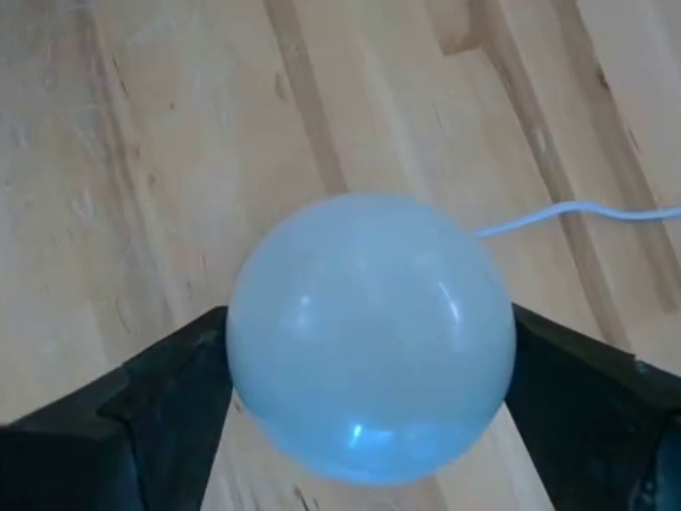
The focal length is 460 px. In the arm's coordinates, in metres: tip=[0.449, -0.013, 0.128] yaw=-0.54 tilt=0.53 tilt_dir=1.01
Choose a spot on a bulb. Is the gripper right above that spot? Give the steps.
Bulb: at (372, 334)
Where the gripper would land: (363, 333)
Gap right in the image ≈ -0.001 m
Gap up in the image ≈ 0.000 m
Image right, in the arm's axes = (cos(yaw), sin(yaw)) = (cos(-0.54), sin(-0.54)) = (0.858, -0.514)
Image up, in the arm's axes = (-sin(yaw), cos(yaw)) = (0.514, 0.858)
Move = gap right * image right + gap up * image up = -0.001 * (0.858, -0.514) + 0.000 * (0.514, 0.858) = (-0.001, 0.001) m
New position = tip + move = (0.449, -0.013) + (-0.001, 0.001) = (0.448, -0.012) m
Distance to move = sqrt((-0.001)^2 + 0.001^2) = 0.001 m
Lined up (within 0.02 m)? 0.001 < 0.02, so yes
